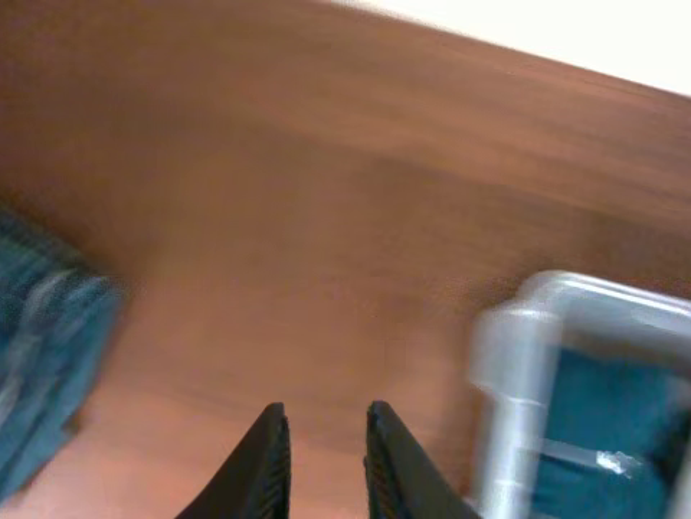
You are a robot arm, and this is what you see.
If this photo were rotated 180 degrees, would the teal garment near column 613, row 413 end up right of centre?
No.
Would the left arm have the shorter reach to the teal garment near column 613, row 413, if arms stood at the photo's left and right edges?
No.
